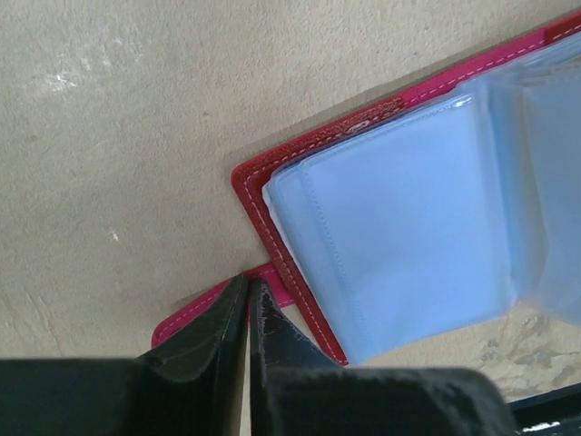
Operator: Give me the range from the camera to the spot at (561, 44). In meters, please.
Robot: 0.121 meters
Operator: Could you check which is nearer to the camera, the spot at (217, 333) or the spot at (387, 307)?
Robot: the spot at (217, 333)
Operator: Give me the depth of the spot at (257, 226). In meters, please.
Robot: 0.137 meters
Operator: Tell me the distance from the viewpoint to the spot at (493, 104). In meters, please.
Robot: 0.122 meters
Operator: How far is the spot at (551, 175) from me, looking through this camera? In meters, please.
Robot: 0.132 meters
